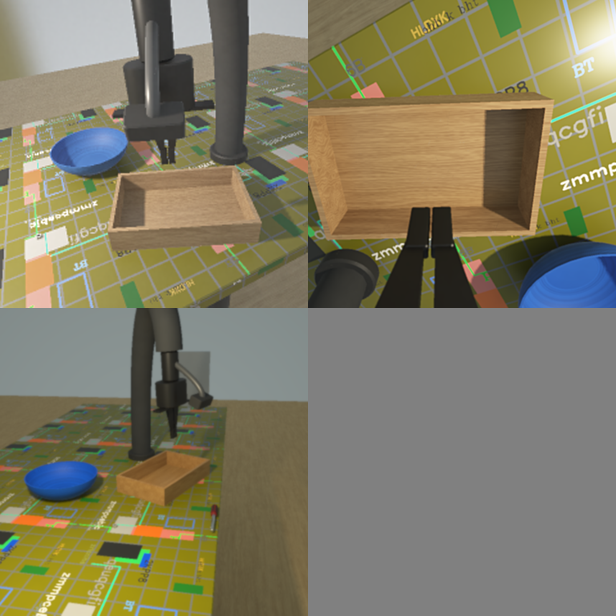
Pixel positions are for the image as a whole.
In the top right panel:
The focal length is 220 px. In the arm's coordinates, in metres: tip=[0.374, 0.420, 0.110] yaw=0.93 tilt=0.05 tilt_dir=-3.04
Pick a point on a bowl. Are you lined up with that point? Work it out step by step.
Bowl: at (594, 281)
Going straight down, the gripper lands at: (440, 130)
Offset right in the image ~ 0.232 m
Offset up in the image ~ -0.245 m
Image right, in the arm's axes = (cos(yaw), sin(yaw)) = (cos(0.93), sin(0.93)) = (0.598, 0.802)
Image up, in the arm's axes = (-sin(yaw), cos(yaw)) = (-0.802, 0.598)
Move = offset right * image right + offset up * image up = 0.232 * (0.598, 0.802) + (-0.245) * (-0.802, 0.598) = (0.335, 0.040) m
New position = tip + move = (0.374, 0.420) + (0.335, 0.040) = (0.709, 0.460) m
Distance to move = sqrt(0.335**2 + 0.040**2) = 0.337 m
Lined up (within 0.02 m)? 0.337 >= 0.02, so no
